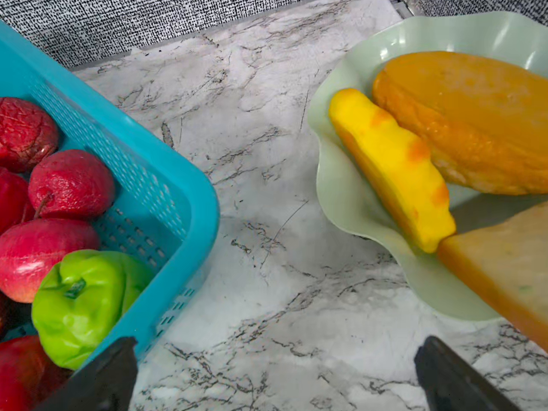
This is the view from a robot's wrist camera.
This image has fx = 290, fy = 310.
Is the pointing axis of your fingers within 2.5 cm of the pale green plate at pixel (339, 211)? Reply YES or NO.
NO

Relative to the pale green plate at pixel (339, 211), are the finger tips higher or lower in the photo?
lower

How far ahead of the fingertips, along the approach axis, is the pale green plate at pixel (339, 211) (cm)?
10.6 cm

